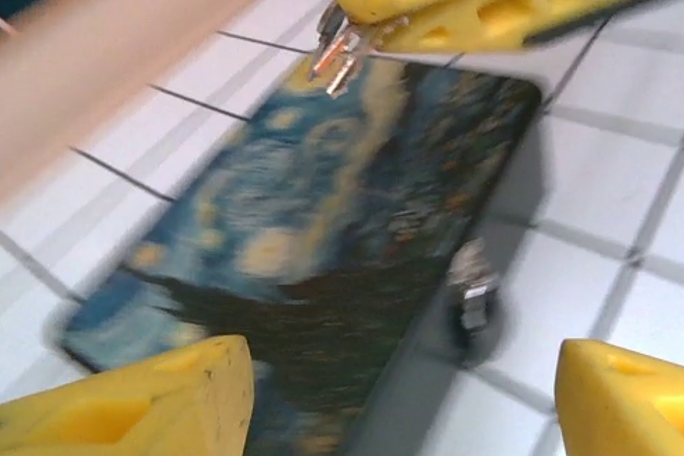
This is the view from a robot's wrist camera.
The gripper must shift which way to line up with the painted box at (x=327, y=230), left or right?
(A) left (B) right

(A) left

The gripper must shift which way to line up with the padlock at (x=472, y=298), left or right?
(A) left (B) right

(B) right

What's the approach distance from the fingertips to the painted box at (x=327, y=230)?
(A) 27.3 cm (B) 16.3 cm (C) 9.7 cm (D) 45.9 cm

(B) 16.3 cm

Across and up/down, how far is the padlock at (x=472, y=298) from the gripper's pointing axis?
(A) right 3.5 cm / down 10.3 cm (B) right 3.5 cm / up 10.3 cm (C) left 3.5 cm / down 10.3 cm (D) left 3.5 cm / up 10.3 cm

(A) right 3.5 cm / down 10.3 cm

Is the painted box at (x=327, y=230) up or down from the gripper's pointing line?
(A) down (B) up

(A) down

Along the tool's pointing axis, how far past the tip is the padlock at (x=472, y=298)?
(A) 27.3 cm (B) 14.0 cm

(B) 14.0 cm

